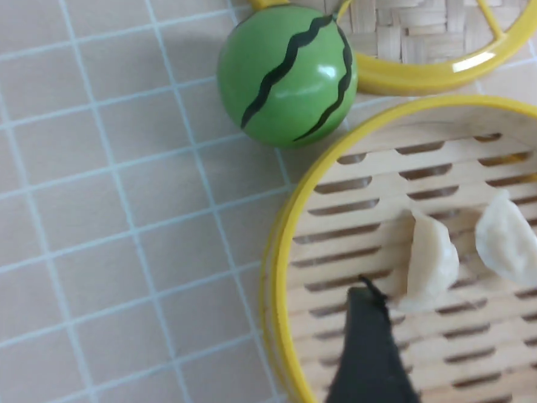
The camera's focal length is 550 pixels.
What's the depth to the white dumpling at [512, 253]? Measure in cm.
29.4 cm.
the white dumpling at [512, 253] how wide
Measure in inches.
1.2 in.
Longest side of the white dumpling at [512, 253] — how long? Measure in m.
0.048 m.
